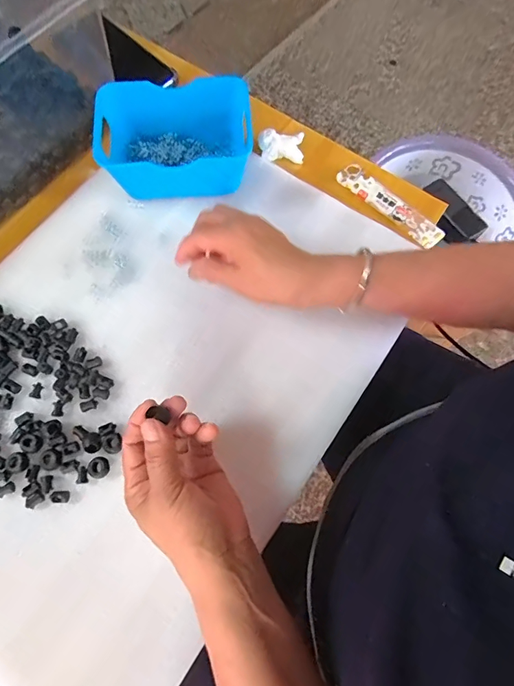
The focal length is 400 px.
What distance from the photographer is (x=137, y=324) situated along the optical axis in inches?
15.61

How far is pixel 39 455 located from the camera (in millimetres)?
352

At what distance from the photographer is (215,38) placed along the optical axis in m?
1.419

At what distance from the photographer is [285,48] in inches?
47.16

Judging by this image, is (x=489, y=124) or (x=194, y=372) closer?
(x=194, y=372)

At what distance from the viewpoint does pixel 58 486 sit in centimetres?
34.7

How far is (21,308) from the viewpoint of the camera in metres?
0.399

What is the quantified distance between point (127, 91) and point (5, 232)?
0.680ft

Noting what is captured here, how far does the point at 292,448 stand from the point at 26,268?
1.067 ft

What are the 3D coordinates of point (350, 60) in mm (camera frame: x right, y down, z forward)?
(289, -873, 1242)

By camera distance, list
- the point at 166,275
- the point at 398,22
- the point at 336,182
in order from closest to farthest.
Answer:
the point at 166,275 → the point at 336,182 → the point at 398,22

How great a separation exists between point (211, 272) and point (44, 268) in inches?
7.31

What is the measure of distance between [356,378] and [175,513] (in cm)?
20.8

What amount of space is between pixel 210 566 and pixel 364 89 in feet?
4.376

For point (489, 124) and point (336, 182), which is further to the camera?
point (489, 124)

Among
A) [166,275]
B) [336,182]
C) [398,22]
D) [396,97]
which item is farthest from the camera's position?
[398,22]

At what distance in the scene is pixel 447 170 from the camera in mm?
754

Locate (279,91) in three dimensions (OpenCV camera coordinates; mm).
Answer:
(70, -785, 1254)

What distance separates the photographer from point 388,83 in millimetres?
1184

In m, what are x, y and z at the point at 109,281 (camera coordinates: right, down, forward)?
(-0.150, -0.063, 0.410)

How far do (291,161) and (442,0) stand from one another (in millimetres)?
1403

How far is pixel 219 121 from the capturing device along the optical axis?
0.432 metres
